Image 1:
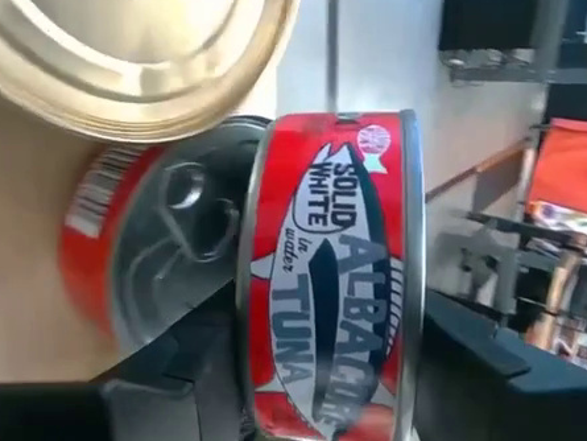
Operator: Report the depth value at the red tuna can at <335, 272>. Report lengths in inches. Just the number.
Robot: 3.1
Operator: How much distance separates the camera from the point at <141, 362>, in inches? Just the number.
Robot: 2.4
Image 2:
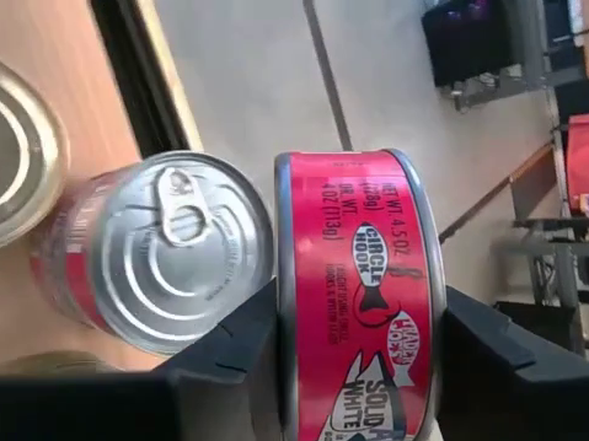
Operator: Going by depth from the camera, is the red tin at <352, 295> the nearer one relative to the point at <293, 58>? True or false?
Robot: true
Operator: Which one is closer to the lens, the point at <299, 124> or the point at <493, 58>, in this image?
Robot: point at <299, 124>
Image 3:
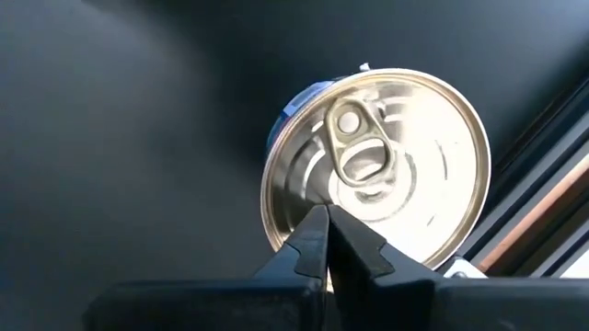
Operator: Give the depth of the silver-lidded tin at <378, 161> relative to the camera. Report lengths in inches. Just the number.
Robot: 4.5
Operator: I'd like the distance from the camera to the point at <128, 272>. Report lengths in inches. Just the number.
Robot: 5.9
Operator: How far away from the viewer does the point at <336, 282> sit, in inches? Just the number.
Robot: 3.4
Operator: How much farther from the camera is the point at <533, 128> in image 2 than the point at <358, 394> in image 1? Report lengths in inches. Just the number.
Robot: 146.6
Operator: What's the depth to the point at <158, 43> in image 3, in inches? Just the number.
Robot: 4.9
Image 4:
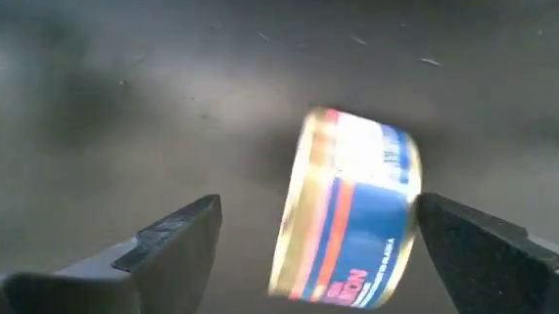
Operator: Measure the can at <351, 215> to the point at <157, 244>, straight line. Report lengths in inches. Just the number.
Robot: 2.4
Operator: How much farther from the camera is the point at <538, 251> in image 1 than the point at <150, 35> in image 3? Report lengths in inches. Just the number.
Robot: 121.2
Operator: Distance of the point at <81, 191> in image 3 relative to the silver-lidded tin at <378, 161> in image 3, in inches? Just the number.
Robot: 5.2
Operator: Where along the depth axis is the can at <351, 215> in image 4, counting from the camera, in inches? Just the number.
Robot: 4.1
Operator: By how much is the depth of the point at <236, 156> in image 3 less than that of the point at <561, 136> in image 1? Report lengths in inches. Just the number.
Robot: 140.4
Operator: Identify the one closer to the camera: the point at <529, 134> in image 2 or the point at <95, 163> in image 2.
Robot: point at <95, 163> in image 2
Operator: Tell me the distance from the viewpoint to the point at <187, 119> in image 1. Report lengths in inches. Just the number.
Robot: 4.0
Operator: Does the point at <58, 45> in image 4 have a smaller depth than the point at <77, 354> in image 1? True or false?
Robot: false
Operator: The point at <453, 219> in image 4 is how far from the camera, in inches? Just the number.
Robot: 3.3
